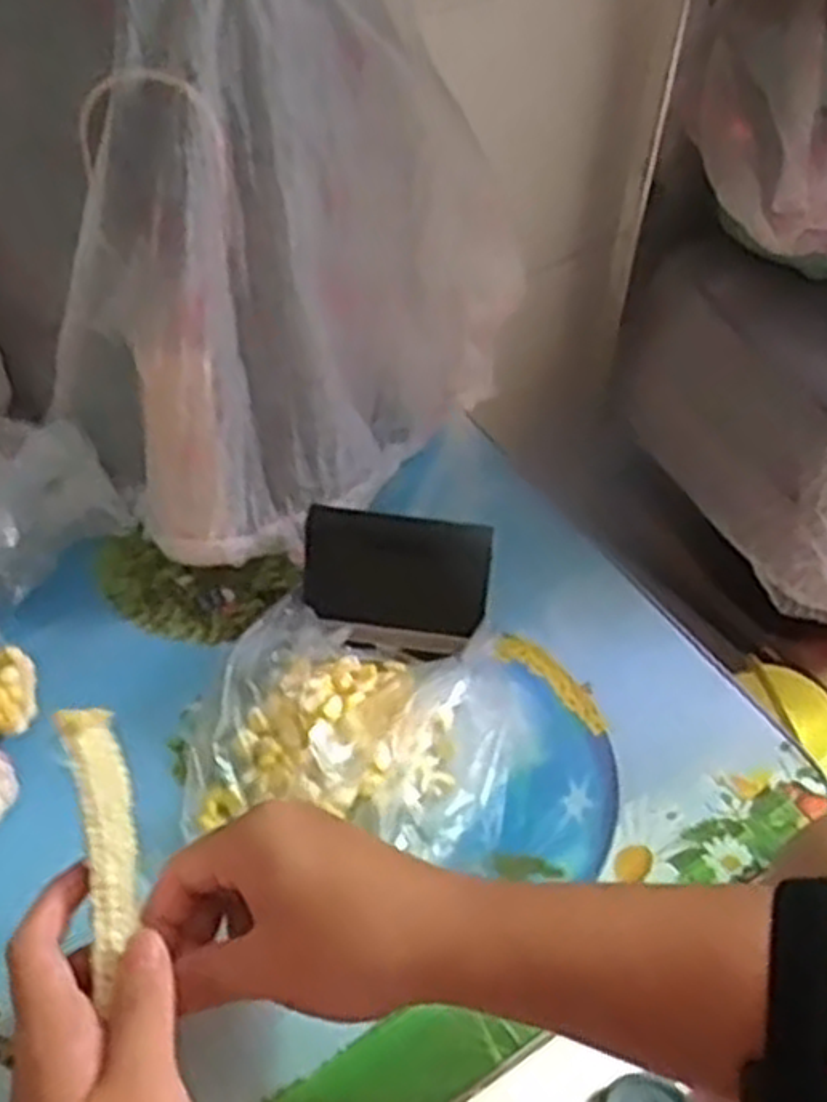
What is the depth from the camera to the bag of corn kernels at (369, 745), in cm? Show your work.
Edges: (192, 723), (513, 723)
Physical size across the view ~ 16.2 cm
Apparent size = 513 - 192 = 321 px
Focal length ~ 1090 px
Distance from the camera = focal length * physical size / apparent size = 1090 * 16.2 / 321 = 55.0 cm
